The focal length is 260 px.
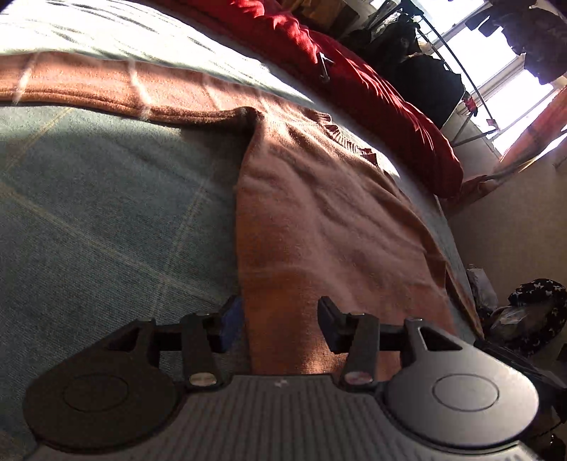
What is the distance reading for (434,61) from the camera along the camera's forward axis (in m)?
1.514

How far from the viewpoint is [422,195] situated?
2.547ft

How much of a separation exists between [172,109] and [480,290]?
5.067 feet

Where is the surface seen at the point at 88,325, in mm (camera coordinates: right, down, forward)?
(-110, 49, 116)

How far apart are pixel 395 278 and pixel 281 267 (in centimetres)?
21.8

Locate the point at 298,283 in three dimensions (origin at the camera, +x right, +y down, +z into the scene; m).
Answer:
(0.013, 0.032, 0.192)

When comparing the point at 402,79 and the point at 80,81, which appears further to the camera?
the point at 402,79

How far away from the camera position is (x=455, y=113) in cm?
216.3

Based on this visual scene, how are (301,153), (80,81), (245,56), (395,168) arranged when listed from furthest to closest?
(395,168)
(245,56)
(301,153)
(80,81)

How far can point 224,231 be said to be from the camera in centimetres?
21.6

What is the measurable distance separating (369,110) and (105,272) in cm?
80.6

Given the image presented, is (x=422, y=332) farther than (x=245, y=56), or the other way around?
(x=245, y=56)

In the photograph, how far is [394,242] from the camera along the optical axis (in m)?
0.396

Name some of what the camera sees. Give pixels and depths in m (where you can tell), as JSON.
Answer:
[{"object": "sweater", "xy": [319, 220], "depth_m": 0.292}, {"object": "rack", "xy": [453, 52]}]

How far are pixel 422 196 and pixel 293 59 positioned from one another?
1.890ft

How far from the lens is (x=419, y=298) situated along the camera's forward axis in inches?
14.23

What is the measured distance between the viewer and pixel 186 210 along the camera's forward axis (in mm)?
202

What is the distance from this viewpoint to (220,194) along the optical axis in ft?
0.768
